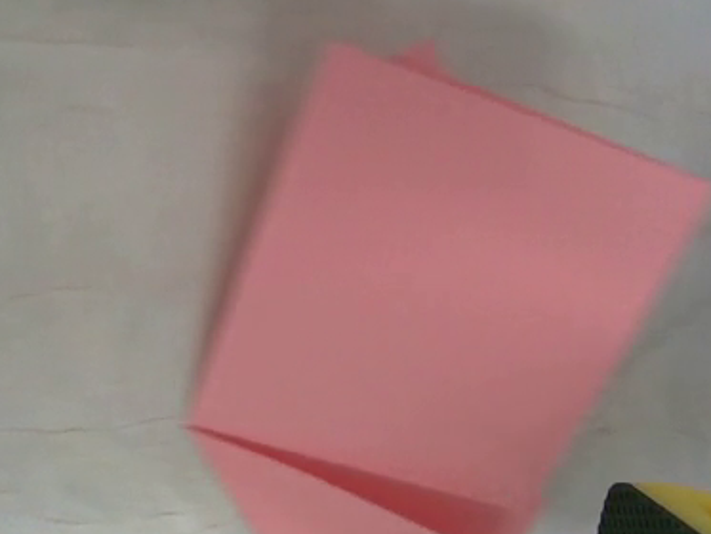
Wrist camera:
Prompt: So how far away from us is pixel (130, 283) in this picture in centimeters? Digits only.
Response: 17.6

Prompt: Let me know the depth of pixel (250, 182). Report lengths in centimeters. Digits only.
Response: 18.9

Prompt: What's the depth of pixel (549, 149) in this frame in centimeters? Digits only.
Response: 18.1

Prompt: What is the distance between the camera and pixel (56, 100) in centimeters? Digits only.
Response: 15.9

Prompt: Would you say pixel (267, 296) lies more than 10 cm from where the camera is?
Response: Yes

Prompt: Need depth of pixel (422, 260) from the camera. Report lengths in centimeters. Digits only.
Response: 18.7

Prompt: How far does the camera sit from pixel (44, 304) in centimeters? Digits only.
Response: 16.5

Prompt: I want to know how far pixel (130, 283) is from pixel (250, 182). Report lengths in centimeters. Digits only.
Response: 4.0

